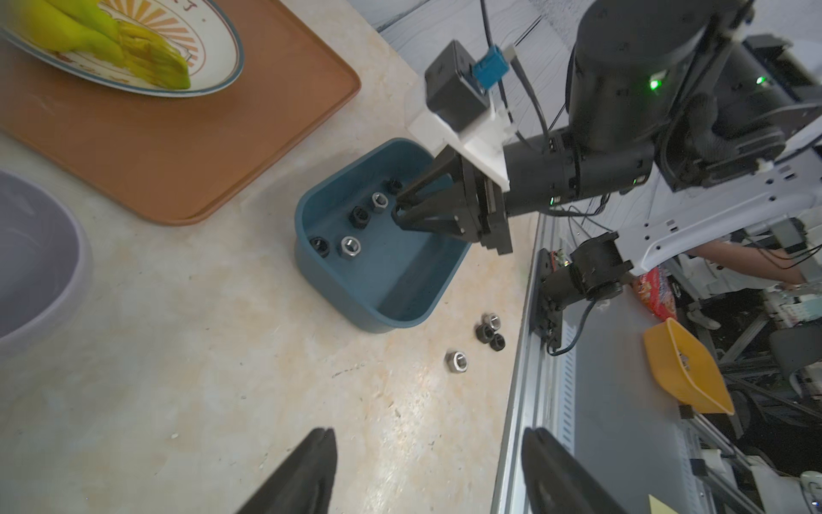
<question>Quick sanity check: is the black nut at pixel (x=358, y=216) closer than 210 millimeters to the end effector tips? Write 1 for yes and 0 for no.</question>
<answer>0</answer>
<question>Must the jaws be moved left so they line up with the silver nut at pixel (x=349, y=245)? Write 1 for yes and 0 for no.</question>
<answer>1</answer>
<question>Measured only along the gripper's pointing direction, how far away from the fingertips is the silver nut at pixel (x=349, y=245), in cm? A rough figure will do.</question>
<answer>26 centimeters</answer>
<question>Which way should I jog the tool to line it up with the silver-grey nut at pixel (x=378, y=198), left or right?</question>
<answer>left</answer>
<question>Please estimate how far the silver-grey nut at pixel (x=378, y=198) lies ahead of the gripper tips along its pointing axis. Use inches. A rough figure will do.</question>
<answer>13 inches</answer>
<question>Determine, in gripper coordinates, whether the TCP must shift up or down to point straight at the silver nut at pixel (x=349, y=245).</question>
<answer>down</answer>
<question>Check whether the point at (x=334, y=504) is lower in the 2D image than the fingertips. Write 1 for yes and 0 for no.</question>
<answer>1</answer>
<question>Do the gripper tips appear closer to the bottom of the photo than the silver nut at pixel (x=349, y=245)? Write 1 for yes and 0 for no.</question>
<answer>1</answer>
